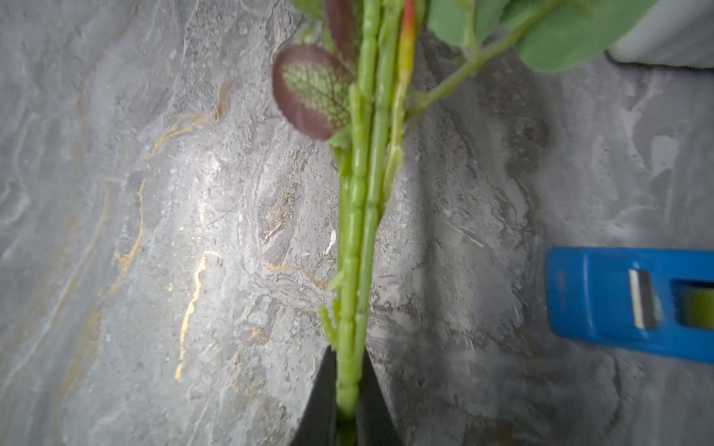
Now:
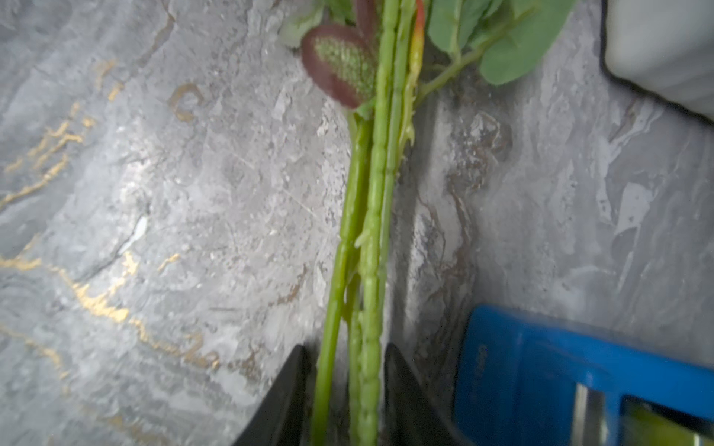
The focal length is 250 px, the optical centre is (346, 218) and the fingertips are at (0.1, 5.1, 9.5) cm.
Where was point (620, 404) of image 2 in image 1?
[672, 285]
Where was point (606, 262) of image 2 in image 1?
[649, 200]
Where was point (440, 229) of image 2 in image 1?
[510, 202]
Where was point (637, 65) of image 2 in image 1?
[638, 51]
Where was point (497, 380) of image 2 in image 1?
[575, 288]
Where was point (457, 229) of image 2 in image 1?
[522, 199]
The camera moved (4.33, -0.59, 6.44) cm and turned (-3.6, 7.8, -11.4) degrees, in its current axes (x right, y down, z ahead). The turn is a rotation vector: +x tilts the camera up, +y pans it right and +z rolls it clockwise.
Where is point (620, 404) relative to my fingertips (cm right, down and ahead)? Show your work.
In image 1: (672, 285)
Lens distortion: small
Without the rotation = (672, 285) rotated by (3.6, -7.8, 11.4) degrees = (575, 310)
Parallax in y = 310 - 404 = -94 px
Pixels from centre = 310 - 218 = 92 px
Depth = (focal length · move down - pixels from centre · move ahead) / parallax = (250 · (-0.59) - 92 · 6.44) / (-94) = (-147.5 - 592.48) / (-94) = -739.98 / (-94) = 7.9 cm
Right of the camera ≈ 8.7 cm
Down from the camera ≈ 5.5 cm
From the fingertips = (right, down, depth) - fingertips = (8.7, 5.5, 7.9) - (0.1, 5.1, 9.5) = (8.6, 0.4, -1.6) cm
Would the fingertips close on that exact spot? no
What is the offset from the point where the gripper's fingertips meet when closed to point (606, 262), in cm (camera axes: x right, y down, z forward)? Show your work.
In image 1: (649, 200)
Lens distortion: small
Without the rotation = (649, 200) rotated by (3.6, -7.8, 11.4) degrees = (576, 237)
Parallax in x = 576 - 606 = -30 px
Pixels from centre = 576 - 346 = 230 px
Depth = (focal length · move right - pixels from centre · move ahead) / parallax = (250 · 4.33 - 230 · 6.44) / (-30) = (1082.5 - 1481.2) / (-30) = -398.7 / (-30) = 13.3 cm
Right of the camera ≈ 13.9 cm
Down from the camera ≈ 2.2 cm
From the fingertips = (right, down, depth) - fingertips = (13.9, 2.2, 13.3) - (0.1, 5.1, 9.5) = (13.8, -2.9, 3.8) cm
Would the fingertips close on that exact spot? no
